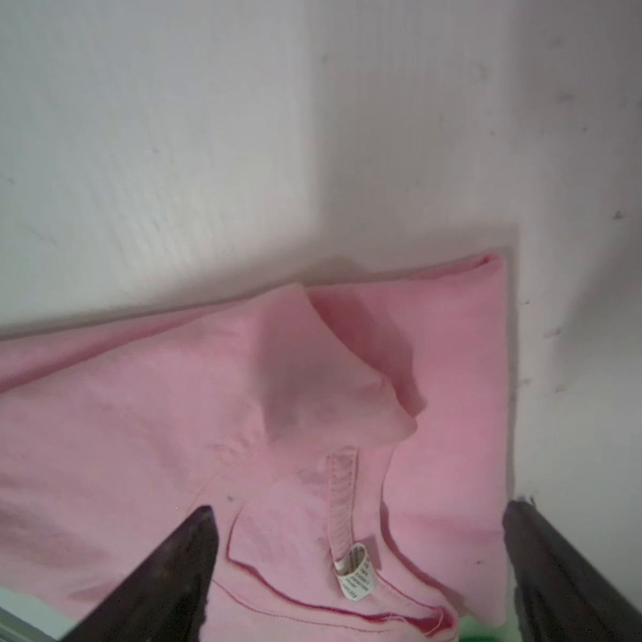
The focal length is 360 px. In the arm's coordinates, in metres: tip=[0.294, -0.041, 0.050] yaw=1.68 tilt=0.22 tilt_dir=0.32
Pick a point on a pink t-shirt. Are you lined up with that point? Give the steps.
Pink t-shirt: pixel (313, 411)
Where the gripper would land: (363, 433)
Gap right in the image ≈ -0.015 m
Gap up in the image ≈ 0.010 m
Image right, in the arm's axes = (cos(yaw), sin(yaw)) = (cos(1.68), sin(1.68)) = (-0.109, 0.994)
Image up, in the arm's axes = (-sin(yaw), cos(yaw)) = (-0.994, -0.109)
Move = gap right × image right + gap up × image up = -0.015 × (-0.109, 0.994) + 0.010 × (-0.994, -0.109) = (-0.008, -0.016) m
Target = tip + move = (0.294, -0.041) + (-0.008, -0.016) = (0.286, -0.057) m
Distance to move = √((-0.008)² + (-0.016)²) = 0.018 m
Lined up (within 0.02 m)? 0.018 < 0.02, so yes
